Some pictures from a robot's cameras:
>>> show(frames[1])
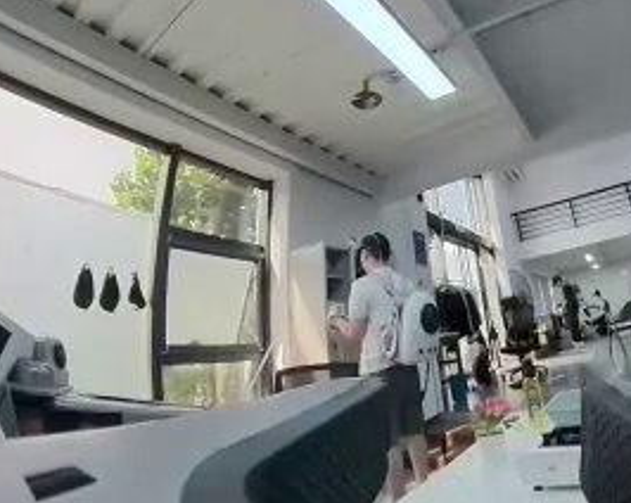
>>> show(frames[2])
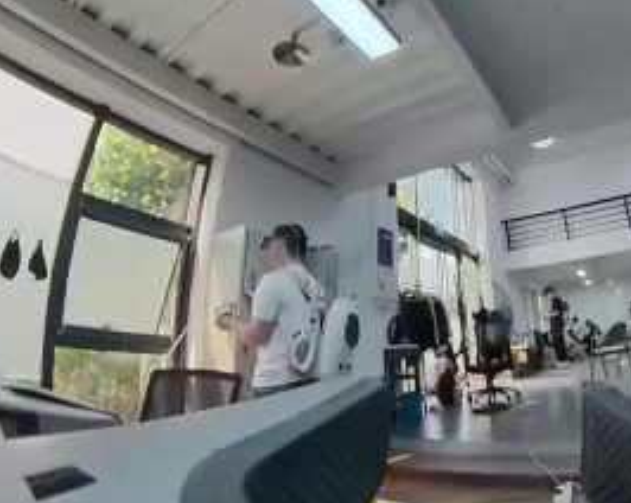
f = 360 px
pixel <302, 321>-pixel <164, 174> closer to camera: pixel <302, 321>
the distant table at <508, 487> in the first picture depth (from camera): 1.9 ft
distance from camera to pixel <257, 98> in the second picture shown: 9.3 ft
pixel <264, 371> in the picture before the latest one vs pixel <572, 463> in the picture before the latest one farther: pixel <264, 371> in the picture before the latest one
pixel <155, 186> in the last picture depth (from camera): 10.0 ft
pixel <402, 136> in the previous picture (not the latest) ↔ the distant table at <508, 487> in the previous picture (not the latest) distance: 10.2 ft
